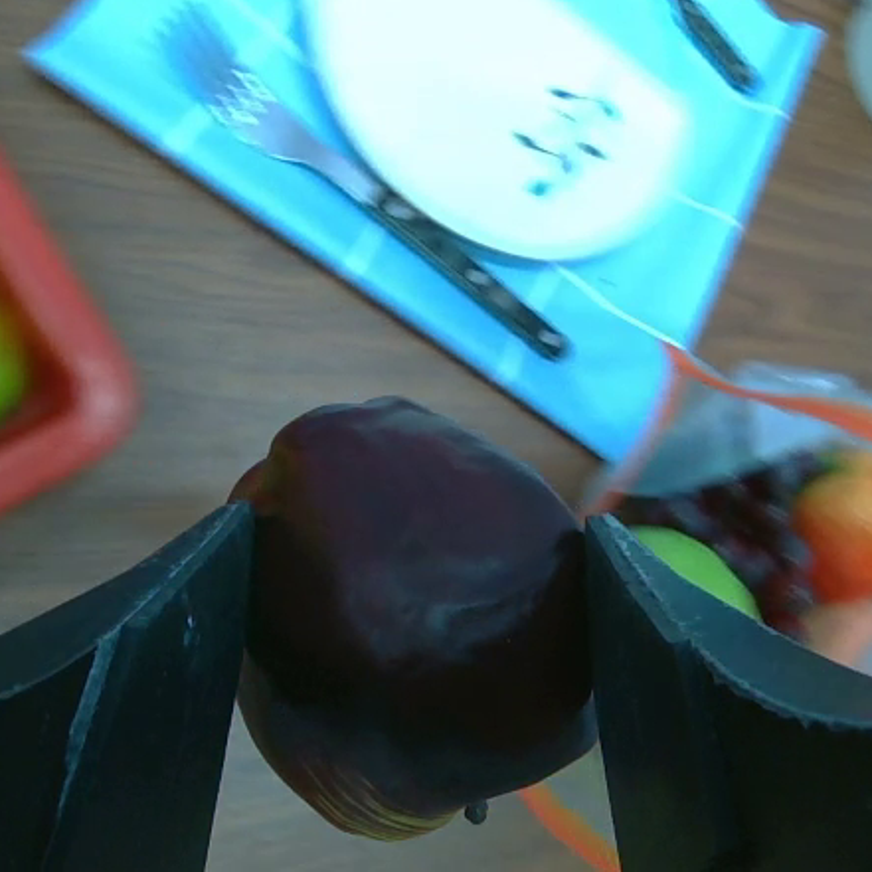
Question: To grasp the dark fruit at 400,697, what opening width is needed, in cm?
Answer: It measures about 5.9 cm.

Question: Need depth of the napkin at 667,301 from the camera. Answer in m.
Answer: Maybe 0.401 m.

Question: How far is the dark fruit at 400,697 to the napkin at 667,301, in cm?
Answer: Roughly 32.0 cm in a straight line.

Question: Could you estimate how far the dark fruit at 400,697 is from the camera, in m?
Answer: Depth: 0.120 m.

